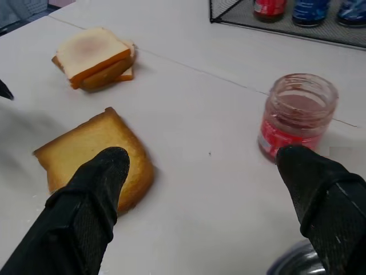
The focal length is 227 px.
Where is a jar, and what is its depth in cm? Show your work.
Pixel: (295, 115)
Edge pixels: (265, 107), (326, 129)
Apparent size = √((326 − 265)² + (129 − 107)²) = 65 px
True size ≈ 5.8 cm
Depth = focal length × true size ÷ apparent size = 227 × 5.8 ÷ 65 = 20.3 cm
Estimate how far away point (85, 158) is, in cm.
25.3
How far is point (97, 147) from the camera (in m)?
0.262
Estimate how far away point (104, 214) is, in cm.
7.1
